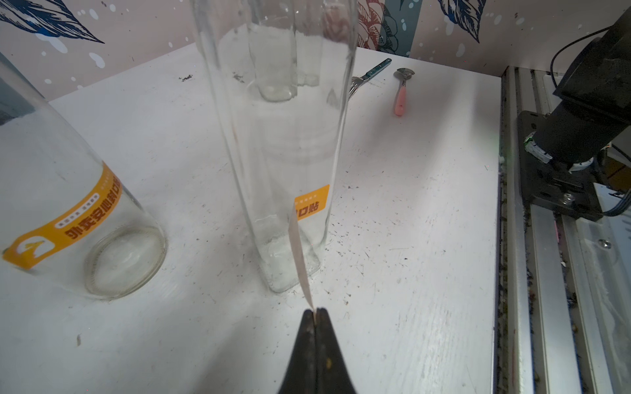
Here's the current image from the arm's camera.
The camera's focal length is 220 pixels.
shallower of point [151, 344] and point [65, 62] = point [151, 344]
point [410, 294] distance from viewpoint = 19.9 cm
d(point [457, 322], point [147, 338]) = 25.3 cm
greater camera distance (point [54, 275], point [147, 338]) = point [147, 338]
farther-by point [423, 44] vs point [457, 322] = 36.8 cm
